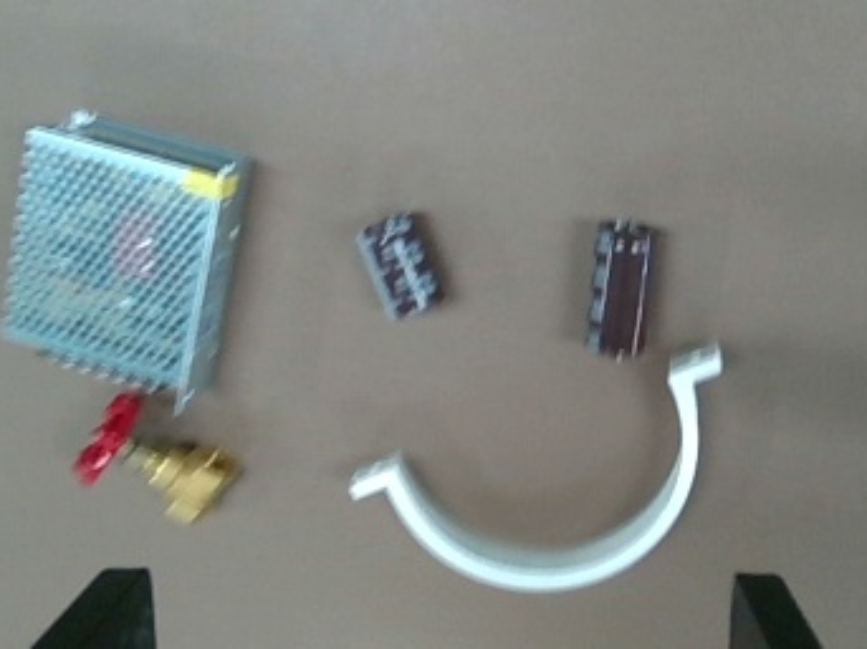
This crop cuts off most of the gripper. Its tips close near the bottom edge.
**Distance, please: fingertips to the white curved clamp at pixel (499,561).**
approx. 361mm

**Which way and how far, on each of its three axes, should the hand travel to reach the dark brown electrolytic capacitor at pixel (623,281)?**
66mm right, then 23mm up, then 305mm forward

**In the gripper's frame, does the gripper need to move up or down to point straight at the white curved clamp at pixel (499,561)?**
down

